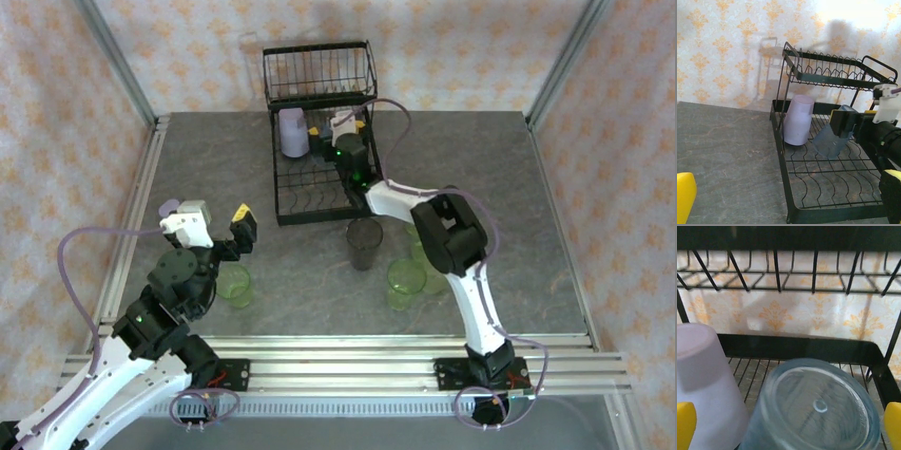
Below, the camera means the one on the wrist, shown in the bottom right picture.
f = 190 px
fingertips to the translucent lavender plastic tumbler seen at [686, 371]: 9.5 cm
